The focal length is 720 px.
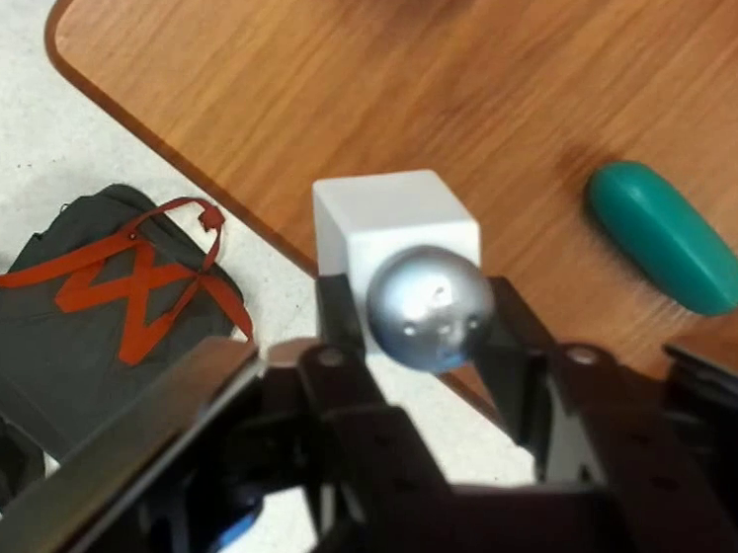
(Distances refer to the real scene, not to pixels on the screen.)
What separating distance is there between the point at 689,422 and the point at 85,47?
0.21 meters

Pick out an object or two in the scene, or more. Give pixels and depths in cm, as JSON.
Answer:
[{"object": "dark bag", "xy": [18, 337], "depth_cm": 90.1}]

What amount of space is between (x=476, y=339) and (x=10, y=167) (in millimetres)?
919

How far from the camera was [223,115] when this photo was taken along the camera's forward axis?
0.812 ft

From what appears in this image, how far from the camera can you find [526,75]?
255 mm

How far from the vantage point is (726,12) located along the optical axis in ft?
0.84

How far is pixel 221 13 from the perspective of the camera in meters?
0.24

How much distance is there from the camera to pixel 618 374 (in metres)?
0.13

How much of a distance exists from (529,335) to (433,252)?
2.8 centimetres

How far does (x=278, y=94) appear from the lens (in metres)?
0.25

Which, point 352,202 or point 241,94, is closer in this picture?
point 352,202

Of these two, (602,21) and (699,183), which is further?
(699,183)

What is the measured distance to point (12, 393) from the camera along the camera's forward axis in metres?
0.92

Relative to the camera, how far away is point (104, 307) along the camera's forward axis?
896 millimetres

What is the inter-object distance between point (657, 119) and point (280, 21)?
0.14 meters

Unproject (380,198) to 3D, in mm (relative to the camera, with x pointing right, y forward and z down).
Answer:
(3, 176, -19)

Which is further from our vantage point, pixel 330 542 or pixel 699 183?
pixel 699 183

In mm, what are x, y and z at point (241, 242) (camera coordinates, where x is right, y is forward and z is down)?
(-177, 989, -47)
